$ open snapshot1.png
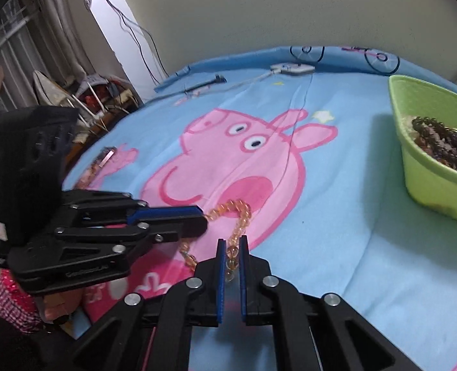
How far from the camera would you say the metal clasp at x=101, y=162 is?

346 millimetres

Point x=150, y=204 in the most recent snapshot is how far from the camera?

202 millimetres

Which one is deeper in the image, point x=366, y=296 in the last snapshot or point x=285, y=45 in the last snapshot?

Point x=285, y=45 in the last snapshot

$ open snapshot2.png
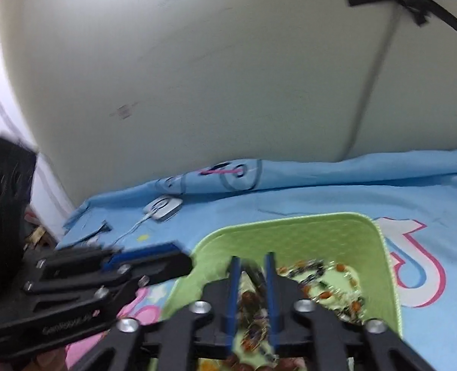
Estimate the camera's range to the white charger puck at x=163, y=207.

434 millimetres

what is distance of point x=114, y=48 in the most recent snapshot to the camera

333 millimetres

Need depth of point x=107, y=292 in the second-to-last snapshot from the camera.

139 millimetres

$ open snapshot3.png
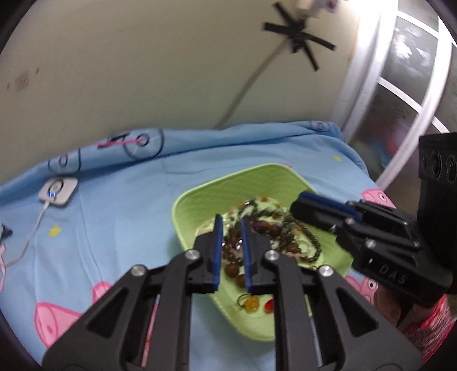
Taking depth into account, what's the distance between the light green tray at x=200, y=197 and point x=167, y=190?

75 millimetres

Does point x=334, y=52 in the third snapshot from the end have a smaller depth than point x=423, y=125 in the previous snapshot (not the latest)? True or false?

False

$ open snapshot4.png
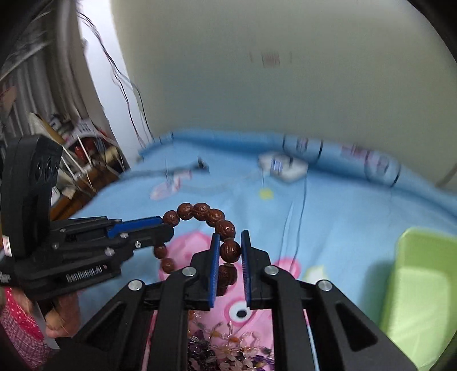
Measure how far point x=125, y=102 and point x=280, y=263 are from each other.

721 millimetres

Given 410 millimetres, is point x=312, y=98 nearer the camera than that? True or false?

True

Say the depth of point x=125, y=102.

523 millimetres

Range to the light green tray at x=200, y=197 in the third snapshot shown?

196 millimetres

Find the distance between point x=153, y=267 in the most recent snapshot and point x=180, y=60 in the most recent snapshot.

458 millimetres

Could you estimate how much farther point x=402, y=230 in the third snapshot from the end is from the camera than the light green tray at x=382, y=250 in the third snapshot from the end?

50 millimetres

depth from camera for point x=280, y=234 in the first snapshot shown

128 millimetres

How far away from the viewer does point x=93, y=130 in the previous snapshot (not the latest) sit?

215 millimetres

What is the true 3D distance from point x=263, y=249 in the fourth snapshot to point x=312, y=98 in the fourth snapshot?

259 millimetres

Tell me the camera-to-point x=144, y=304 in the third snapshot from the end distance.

247 millimetres

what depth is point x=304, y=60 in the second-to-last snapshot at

297 millimetres

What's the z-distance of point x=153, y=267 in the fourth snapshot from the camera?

220 millimetres

